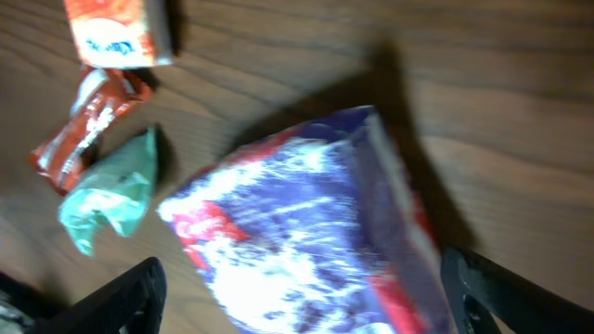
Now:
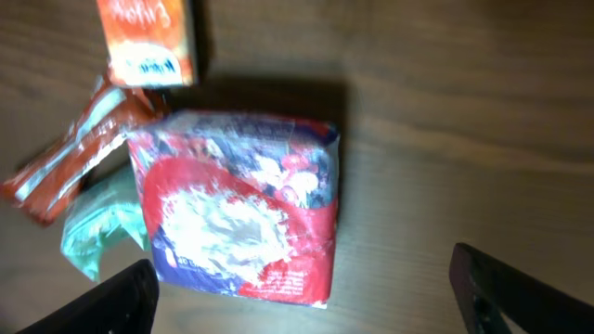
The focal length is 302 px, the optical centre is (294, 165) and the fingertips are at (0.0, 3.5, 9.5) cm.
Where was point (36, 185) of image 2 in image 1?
[49, 157]
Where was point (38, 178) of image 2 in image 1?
[49, 151]
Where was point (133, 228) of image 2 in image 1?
[110, 212]
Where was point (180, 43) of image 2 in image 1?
[137, 18]
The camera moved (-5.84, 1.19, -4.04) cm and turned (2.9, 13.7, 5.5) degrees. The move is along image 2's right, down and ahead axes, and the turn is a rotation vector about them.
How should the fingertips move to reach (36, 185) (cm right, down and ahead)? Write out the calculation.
Match in image 1: (49, 157)
Lens distortion: small
Corrected for the turn = (49, 157) rotated by (-2.9, -13.7, -5.5) degrees = (-103, 207)
Disparity in x = -103 - 36 = -139 px
Pixels from centre = -103 - 294 = -397 px
Depth = (focal length * move right - pixels from centre * move ahead) / disparity = (302 * (-5.84) - (-397) * (-4.04)) / (-139) = (-1763.68 - 1603.88) / (-139) = -3367.56 / (-139) = 24.2 cm
Right of the camera ≈ -20.9 cm
Down from the camera ≈ 1.6 cm
From the fingertips = (right, down, depth) - fingertips = (-20.9, 1.6, 24.2) - (0.0, 3.5, 9.5) = (-20.9, -1.9, 14.7) cm
If I closed now, would that point be between the fingertips? no
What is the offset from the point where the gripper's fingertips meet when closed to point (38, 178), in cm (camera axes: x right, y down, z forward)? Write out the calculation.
Match in image 1: (49, 151)
Lens distortion: small
Corrected for the turn = (49, 151) rotated by (-2.9, -13.7, -5.5) degrees = (-103, 199)
Disparity in x = -103 - 38 = -141 px
Pixels from centre = -103 - 294 = -397 px
Depth = (focal length * move right - pixels from centre * move ahead) / disparity = (302 * (-5.84) - (-397) * (-4.04)) / (-141) = (-1763.68 - 1603.88) / (-141) = -3367.56 / (-141) = 23.9 cm
Right of the camera ≈ -20.5 cm
Down from the camera ≈ 1.0 cm
From the fingertips = (right, down, depth) - fingertips = (-20.5, 1.0, 23.9) - (0.0, 3.5, 9.5) = (-20.5, -2.5, 14.4) cm
If I closed now, would that point be between the fingertips? no
